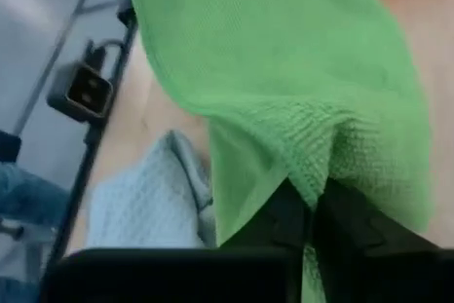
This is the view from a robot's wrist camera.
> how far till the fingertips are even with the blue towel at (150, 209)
Approximately 0.091 meters.
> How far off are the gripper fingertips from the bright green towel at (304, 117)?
Approximately 0.029 meters.
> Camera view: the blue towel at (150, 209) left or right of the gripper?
From what I can see, left.
